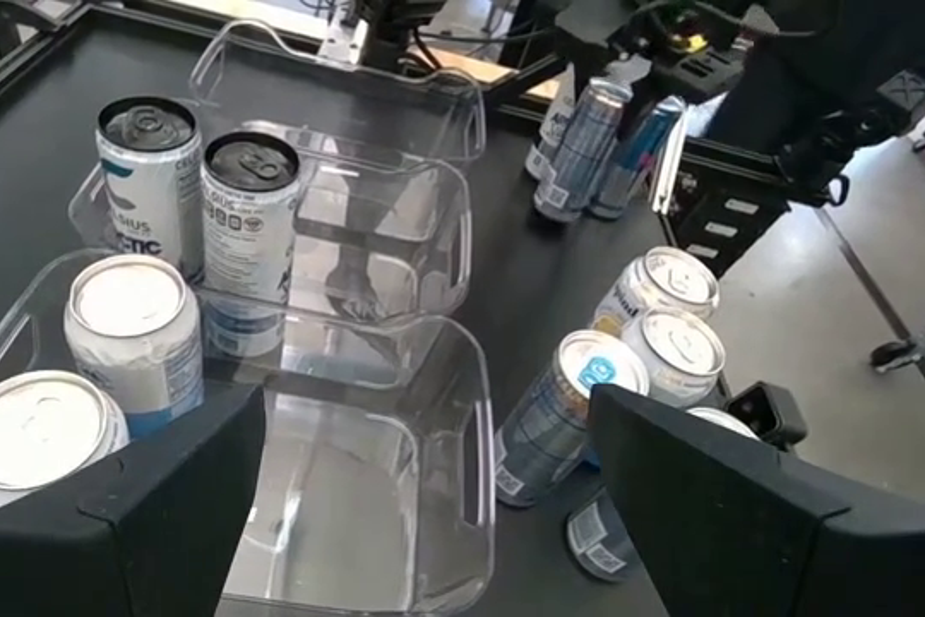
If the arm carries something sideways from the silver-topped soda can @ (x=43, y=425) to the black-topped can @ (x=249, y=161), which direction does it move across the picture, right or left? Right.
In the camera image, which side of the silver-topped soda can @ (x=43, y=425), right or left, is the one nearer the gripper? Right.
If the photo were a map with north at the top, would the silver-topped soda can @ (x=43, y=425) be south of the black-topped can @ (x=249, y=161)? Yes.
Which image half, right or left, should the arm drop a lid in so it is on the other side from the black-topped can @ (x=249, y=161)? Right.
